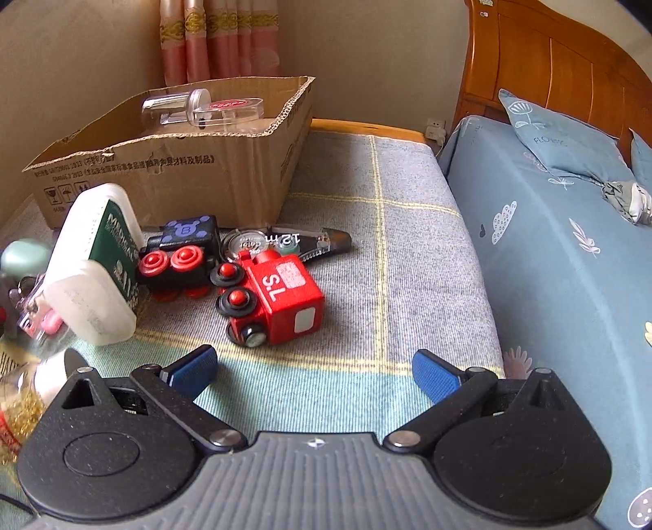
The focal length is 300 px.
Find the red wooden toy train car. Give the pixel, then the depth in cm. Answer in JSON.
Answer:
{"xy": [277, 298], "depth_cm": 14.5}

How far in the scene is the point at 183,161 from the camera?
0.174m

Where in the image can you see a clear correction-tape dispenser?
(285, 243)

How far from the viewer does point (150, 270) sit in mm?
156

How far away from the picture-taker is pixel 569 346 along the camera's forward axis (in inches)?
14.50

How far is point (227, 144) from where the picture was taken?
166mm

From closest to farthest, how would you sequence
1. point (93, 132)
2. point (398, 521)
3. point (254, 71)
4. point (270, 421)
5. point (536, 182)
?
point (398, 521), point (270, 421), point (93, 132), point (536, 182), point (254, 71)

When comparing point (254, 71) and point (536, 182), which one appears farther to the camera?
point (254, 71)

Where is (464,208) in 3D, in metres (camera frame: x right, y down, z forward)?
(0.486, -0.236, 0.897)

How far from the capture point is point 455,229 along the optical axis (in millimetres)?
233

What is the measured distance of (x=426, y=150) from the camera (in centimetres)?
34.4

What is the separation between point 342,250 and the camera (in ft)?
0.672

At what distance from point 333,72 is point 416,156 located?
39.95 inches

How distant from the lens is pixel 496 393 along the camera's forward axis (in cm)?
7.9

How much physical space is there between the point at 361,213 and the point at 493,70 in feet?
3.566

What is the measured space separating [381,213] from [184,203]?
15.5 cm

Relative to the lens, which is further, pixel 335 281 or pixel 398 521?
pixel 335 281

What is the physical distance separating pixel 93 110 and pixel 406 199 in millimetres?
576

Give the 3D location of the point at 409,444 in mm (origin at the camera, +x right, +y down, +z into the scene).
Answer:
(19, 34, 55)
